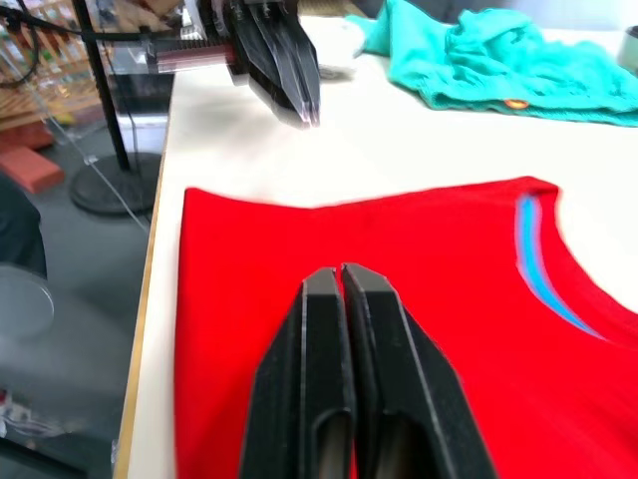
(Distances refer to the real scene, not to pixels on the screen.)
Determine the distance from the point at x=415, y=211 to the point at x=478, y=87. Roughly is fine.
approx. 0.22 m
Find the distance between the point at x=262, y=380 and the point at x=554, y=64. Roughly is fine.
approx. 0.51 m
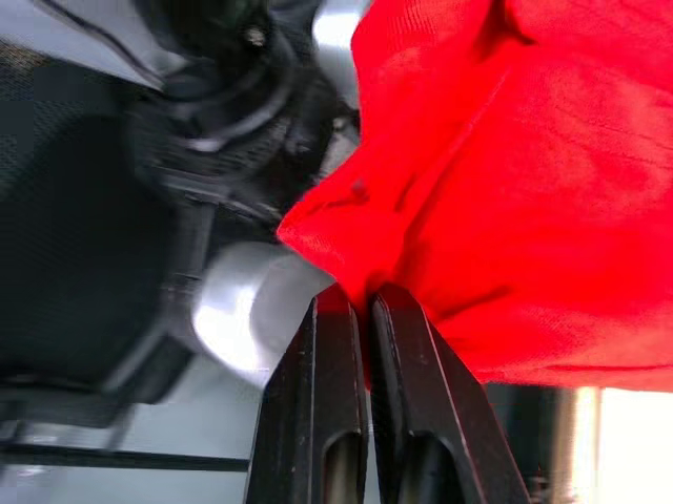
Determine the distance from the point at x=623, y=222 to the point at x=308, y=213. Roughly is fine.
approx. 0.08 m
Find the distance between the point at x=556, y=197 and the point at x=453, y=214. Roughly is fine.
approx. 0.03 m
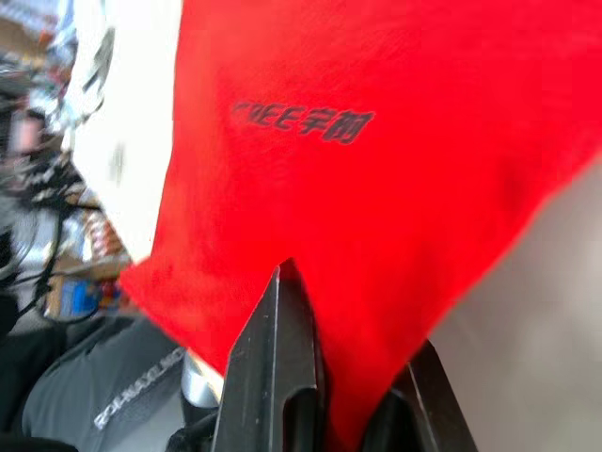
Determine the distance from the point at x=239, y=146 to the point at x=300, y=347. Roughly is fine.
approx. 0.08 m
Find the distance between the point at x=329, y=352 and the point at x=259, y=75. Roughly is fine.
approx. 0.10 m
